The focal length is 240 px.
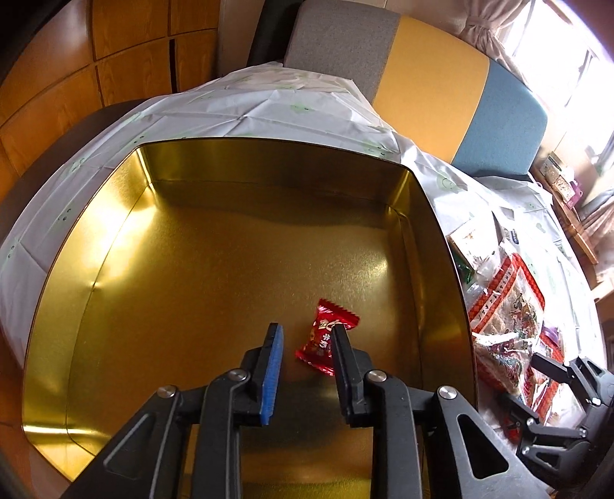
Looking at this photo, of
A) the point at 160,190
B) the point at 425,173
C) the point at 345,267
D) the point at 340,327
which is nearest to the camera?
the point at 340,327

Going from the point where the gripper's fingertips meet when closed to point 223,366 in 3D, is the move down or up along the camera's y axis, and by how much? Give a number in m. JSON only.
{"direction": "down", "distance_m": 0.028}

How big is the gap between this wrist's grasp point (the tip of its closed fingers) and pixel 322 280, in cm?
5.3

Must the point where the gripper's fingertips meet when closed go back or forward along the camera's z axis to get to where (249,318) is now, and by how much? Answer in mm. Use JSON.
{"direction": "forward", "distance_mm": 23}

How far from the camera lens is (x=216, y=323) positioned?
14.8cm

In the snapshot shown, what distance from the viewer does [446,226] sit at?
9.24 inches

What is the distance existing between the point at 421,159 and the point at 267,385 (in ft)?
1.18

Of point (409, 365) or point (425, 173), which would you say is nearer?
point (409, 365)

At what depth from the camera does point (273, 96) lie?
355 millimetres

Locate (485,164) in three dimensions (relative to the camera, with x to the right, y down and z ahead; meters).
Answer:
(0.729, -0.418, 0.678)

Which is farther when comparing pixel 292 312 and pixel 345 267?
pixel 345 267

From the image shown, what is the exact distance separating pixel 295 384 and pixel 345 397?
0.07 meters

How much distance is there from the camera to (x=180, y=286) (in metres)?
0.16

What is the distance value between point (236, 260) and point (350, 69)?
2.815 ft

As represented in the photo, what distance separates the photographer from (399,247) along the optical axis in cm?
20.1

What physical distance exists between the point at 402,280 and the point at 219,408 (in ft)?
0.55

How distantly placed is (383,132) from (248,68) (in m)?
0.56

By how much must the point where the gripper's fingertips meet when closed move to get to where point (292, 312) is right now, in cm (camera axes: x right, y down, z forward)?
(-0.8, -0.4, 2.8)

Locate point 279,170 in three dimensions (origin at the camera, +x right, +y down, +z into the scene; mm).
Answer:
(-24, -92, 208)

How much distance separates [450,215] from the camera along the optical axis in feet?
0.81

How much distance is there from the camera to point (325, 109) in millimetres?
357

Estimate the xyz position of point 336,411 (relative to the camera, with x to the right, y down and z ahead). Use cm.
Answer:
(2.0, 9.0, 12.8)

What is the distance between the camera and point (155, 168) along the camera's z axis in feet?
0.63

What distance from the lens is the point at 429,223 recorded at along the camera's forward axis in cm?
16.5

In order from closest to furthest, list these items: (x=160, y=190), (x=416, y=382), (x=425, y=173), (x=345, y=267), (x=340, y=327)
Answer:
1. (x=340, y=327)
2. (x=416, y=382)
3. (x=345, y=267)
4. (x=160, y=190)
5. (x=425, y=173)

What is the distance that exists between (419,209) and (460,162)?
2.733 feet

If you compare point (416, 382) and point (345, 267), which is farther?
point (345, 267)
